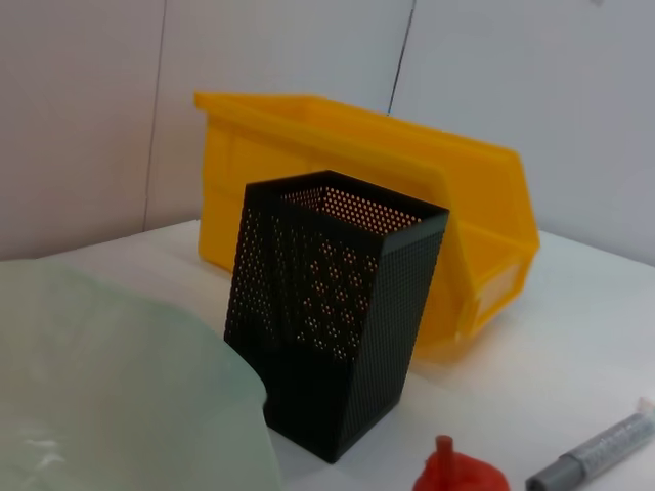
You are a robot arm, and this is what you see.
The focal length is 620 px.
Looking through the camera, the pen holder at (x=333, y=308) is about 0.25 m away.
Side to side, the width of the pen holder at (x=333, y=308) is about 0.09 m.
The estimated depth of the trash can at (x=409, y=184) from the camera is 0.34 m.
